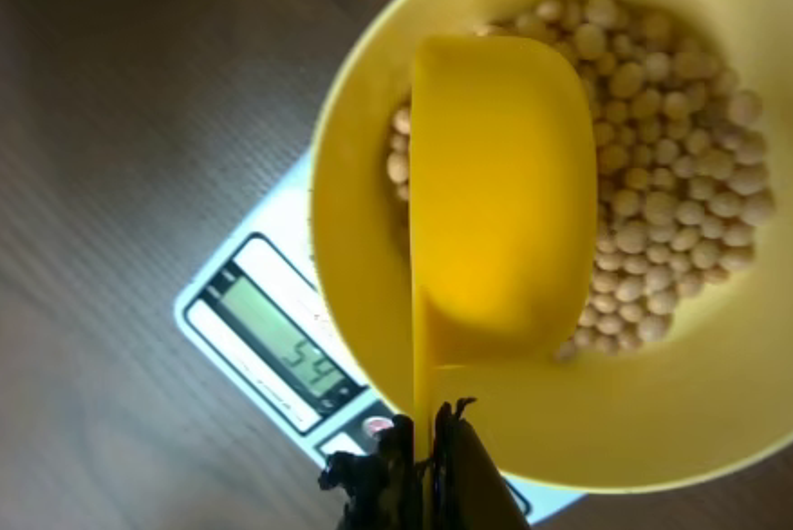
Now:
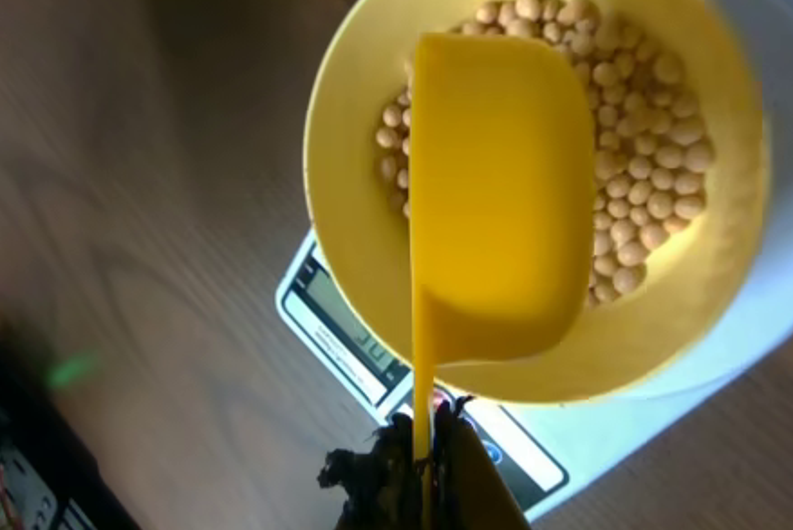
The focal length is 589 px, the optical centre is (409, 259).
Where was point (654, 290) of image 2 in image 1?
[682, 341]
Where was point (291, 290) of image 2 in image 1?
[199, 298]
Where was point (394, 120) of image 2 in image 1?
[407, 124]
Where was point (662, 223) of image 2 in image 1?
[702, 273]
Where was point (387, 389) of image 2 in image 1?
[321, 417]
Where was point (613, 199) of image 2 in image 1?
[654, 244]
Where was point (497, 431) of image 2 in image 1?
hidden
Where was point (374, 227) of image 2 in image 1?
[375, 257]
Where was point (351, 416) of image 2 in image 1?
[265, 444]
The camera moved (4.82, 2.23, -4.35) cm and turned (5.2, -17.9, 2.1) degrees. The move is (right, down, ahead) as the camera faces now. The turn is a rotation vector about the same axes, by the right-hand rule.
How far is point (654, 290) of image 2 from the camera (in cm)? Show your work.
Same point in image 1: (682, 341)
Lens distortion: small
With the camera's turn undone = (682, 341) rotated by (-5.2, 17.9, -2.1) degrees = (968, 407)
Parallax in x = 968 - 654 = 314 px
Pixels from centre = 968 - 409 = 559 px
Depth = (focal length * move right - pixels from centre * move ahead) / parallax = (589 * 4.82 - 559 * (-4.35)) / 314 = (2838.98 - (-2431.65)) / 314 = 5270.63 / 314 = 16.8 cm
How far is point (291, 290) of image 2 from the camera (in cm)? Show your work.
Same point in image 1: (199, 298)
Lens distortion: small
With the camera's turn undone = (199, 298) rotated by (-5.2, 17.9, -2.1) degrees = (393, 353)
Parallax in x = 393 - 291 = 102 px
Pixels from centre = 393 - 409 = -16 px
Depth = (focal length * move right - pixels from centre * move ahead) / parallax = (589 * 4.82 - (-16) * (-4.35)) / 102 = (2838.98 - 69.6) / 102 = 2769.38 / 102 = 27.2 cm
